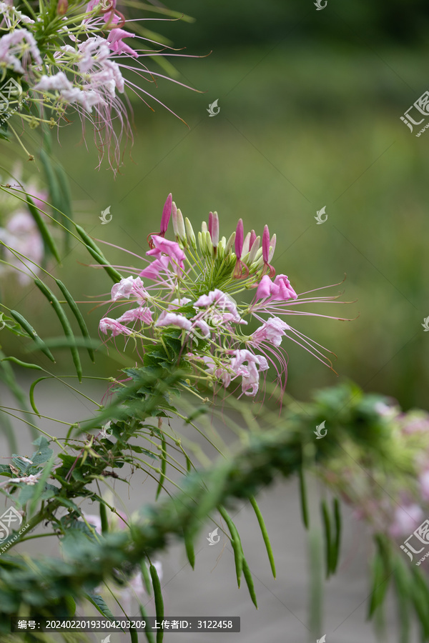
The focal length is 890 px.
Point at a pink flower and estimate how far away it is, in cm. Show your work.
Position in the image: (221, 304)
Edges: (201, 295), (247, 322)
Size in pixels = sqrt((247 - 201)^2 + (322 - 295)^2) = 53 px
Physical size ≈ 2.9 cm
Distance from the camera = focal length * physical size / size in pixels = 890 * 2.9 / 53 = 48.7 cm
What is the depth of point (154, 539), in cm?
35.7
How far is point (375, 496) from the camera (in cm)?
41.0
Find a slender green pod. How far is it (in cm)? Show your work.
Position in the image: (63, 324)
Edges: (39, 279), (81, 380)
Size in pixels = sqrt((81 - 39)^2 + (380 - 279)^2) = 109 px
Physical size ≈ 5.9 cm
Distance from the camera = focal length * physical size / size in pixels = 890 * 5.9 / 109 = 48.2 cm
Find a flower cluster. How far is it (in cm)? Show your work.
Position in the image: (211, 301)
Edges: (129, 269), (331, 366)
Size in pixels = sqrt((331 - 129)^2 + (366 - 269)^2) = 224 px
Physical size ≈ 13.1 cm
Distance from the camera = focal length * physical size / size in pixels = 890 * 13.1 / 224 = 52.0 cm
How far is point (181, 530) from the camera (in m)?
0.36
